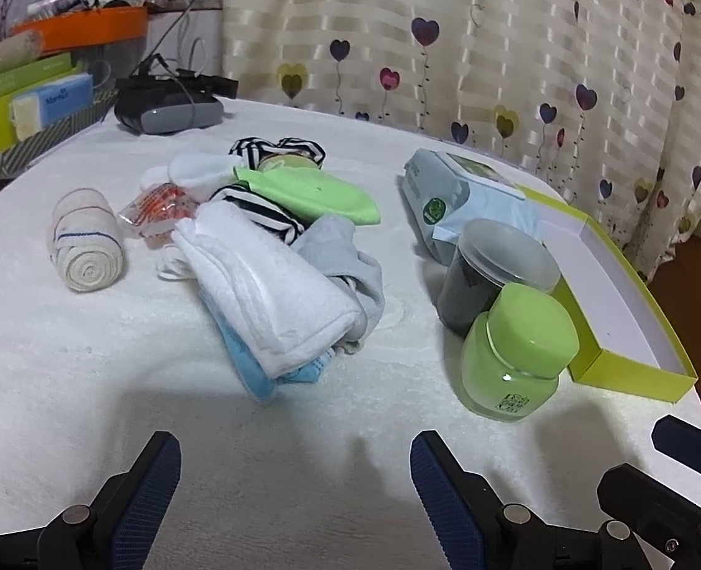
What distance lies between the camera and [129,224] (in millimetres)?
243

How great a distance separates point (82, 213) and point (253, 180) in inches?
4.26

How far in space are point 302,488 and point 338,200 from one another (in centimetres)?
16.6

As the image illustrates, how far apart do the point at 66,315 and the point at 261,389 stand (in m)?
0.128

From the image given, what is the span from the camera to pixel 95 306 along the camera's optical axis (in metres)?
0.188

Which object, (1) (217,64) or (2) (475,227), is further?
(1) (217,64)

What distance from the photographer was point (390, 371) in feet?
0.665

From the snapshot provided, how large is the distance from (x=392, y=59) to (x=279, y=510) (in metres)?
0.800

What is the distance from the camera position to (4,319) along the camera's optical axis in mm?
161

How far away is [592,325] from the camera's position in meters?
0.288

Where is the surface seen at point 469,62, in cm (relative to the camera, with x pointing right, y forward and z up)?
(25.3, 65.4, 45.0)

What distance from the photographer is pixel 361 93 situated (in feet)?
2.348

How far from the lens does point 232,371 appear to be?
179 millimetres

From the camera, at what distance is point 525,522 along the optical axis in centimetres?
6.7

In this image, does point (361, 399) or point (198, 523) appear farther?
point (361, 399)

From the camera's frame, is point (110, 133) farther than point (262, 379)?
Yes

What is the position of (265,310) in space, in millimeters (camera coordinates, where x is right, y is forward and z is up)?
(-34, 149, -10)

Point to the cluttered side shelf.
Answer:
[4, 94]
